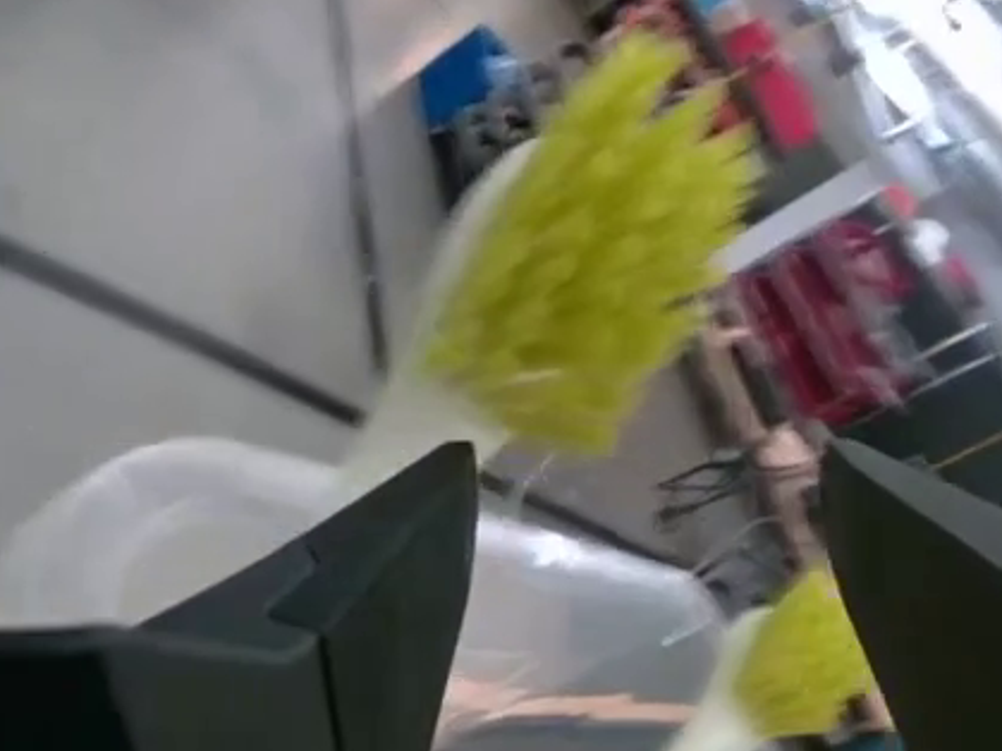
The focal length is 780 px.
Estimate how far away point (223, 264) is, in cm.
181.1
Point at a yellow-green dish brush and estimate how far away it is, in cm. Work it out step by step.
Position in the image: (596, 218)
Edges: (495, 450), (675, 46)
Apparent span = sqrt((675 - 495)^2 + (450 - 46)^2) = 442 px
Real span ≈ 7.1 cm
Distance = focal length * real span / apparent span = 780 * 7.1 / 442 = 12.5 cm
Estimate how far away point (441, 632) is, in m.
0.09
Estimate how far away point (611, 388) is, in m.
0.12
